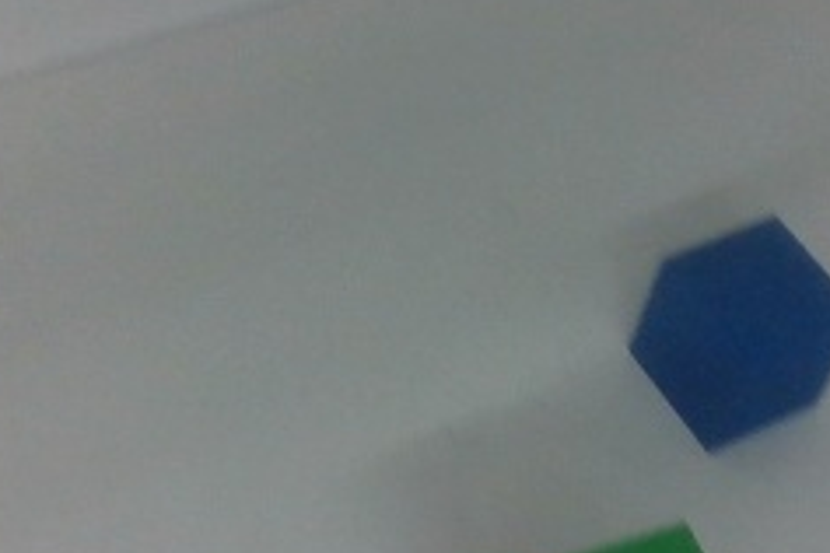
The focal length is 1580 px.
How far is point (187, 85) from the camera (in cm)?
66.7
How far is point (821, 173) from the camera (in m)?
0.669
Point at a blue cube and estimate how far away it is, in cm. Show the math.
Pixel: (751, 320)
Endpoints: (663, 388), (820, 271)
Span in pixels = √((820 - 663)² + (388 - 271)²) = 196 px
True span ≈ 7.1 cm
Depth = focal length × true span / span in pixels = 1580 × 7.1 / 196 = 57.2 cm
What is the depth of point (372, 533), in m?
0.537
